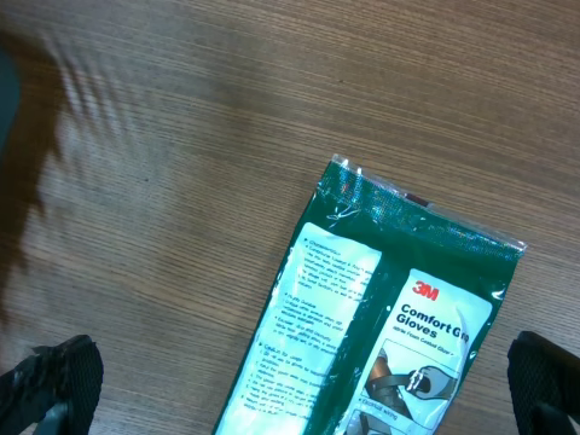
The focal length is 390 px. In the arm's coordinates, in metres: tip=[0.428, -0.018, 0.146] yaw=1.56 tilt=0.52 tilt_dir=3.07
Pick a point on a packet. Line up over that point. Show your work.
Packet: at (396, 272)
Going straight down, the gripper lands at: (294, 288)
Error right in the picture ≈ 0.063 m
Error up in the picture ≈ 0.011 m
Picture right, in the arm's axes = (cos(yaw), sin(yaw)) = (cos(1.56), sin(1.56)) = (0.011, 1.000)
Picture up, in the arm's axes = (-sin(yaw), cos(yaw)) = (-1.000, 0.011)
Move = error right * picture right + error up * picture up = 0.063 * (0.011, 1.000) + 0.011 * (-1.000, 0.011) = (-0.010, 0.063) m
Goal = tip + move = (0.428, -0.018) + (-0.010, 0.063) = (0.418, 0.045) m
Length of the move = sqrt((-0.010)^2 + 0.063^2) = 0.064 m
Lined up already (within 0.02 m)? 0.064 >= 0.02, so no
